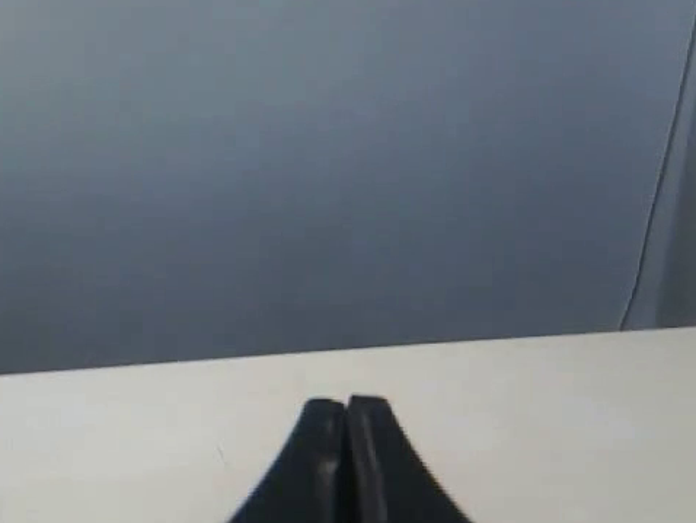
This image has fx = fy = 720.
### is pixel (x=552, y=340) further away than 10 in from cam
[A] Yes
[B] No
[A] Yes

### From the camera's point of view, which is nearer: pixel (x=554, y=235) or pixel (x=546, y=367)?
[A] pixel (x=554, y=235)
[B] pixel (x=546, y=367)
[B] pixel (x=546, y=367)

### Please report the distance between the lens and pixel (x=612, y=178).
[A] 13.6 in
[B] 23.0 in
[C] 38.8 in
[C] 38.8 in

### Camera-to-pixel (x=482, y=274) range?
[A] 23.2 in
[B] 40.9 in
[C] 13.1 in
[D] 72.1 in
[B] 40.9 in

### Pixel (x=468, y=50) is how far from the camera?
[A] 11.3 in
[B] 19.9 in
[C] 35.1 in
[D] 61.8 in
[C] 35.1 in

### Let me know whether pixel (x=529, y=77) is farther from the camera than 16 in.
[A] No
[B] Yes
[B] Yes

### Not the pixel distance, the real one: how far is pixel (x=546, y=367) from pixel (x=468, y=50)?
[A] 36.2 in
[B] 16.5 in
[B] 16.5 in

